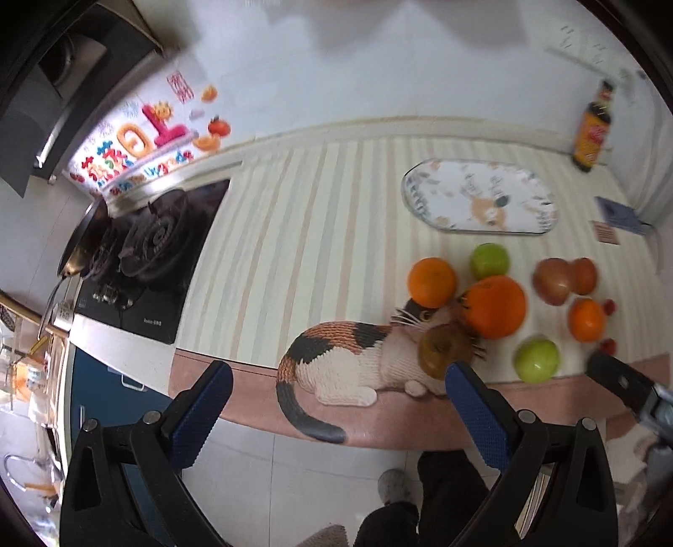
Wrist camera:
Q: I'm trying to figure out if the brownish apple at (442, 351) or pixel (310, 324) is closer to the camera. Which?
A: The brownish apple at (442, 351) is nearer.
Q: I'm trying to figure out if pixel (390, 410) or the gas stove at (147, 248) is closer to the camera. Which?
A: Pixel (390, 410) is nearer.
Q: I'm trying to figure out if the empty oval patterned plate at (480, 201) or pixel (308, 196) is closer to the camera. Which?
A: The empty oval patterned plate at (480, 201) is nearer.
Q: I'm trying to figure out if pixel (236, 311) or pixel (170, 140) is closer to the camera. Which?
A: Pixel (236, 311) is nearer.
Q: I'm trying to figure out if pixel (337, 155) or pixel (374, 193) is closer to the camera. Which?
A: Pixel (374, 193) is nearer.
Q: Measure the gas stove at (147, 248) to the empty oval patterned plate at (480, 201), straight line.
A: ~27.9 inches
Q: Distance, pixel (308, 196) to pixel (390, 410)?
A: About 14.8 inches.
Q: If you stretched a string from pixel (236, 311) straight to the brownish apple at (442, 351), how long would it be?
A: Roughly 12.2 inches in a straight line.
